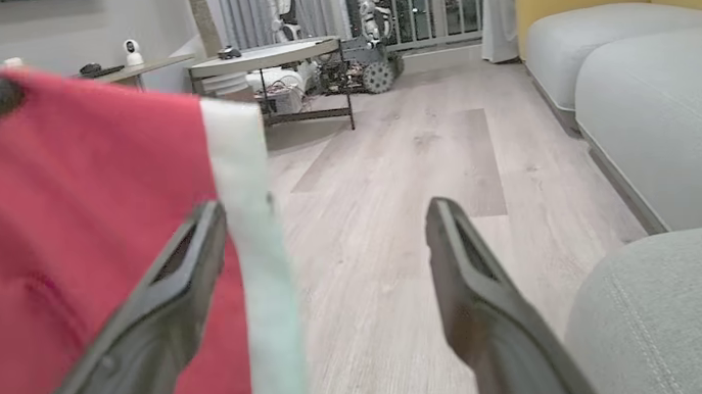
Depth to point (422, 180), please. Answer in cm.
174 centimeters

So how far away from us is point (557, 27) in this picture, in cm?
214 centimeters

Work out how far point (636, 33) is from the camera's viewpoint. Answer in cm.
160 centimeters

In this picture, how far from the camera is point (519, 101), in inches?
96 inches

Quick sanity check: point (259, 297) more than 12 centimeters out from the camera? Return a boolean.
true

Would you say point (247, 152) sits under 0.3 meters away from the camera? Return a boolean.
true

